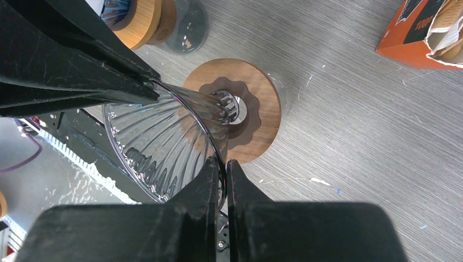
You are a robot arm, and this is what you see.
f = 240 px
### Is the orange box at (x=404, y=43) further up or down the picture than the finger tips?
up

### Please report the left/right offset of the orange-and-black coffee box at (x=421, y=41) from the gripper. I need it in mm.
right: 144 mm

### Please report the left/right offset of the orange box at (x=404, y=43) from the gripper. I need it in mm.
right: 154 mm

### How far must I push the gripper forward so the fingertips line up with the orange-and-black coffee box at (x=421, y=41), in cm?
~7.8 cm

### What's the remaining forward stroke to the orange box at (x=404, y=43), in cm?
~10.5 cm

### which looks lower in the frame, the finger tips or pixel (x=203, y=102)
the finger tips

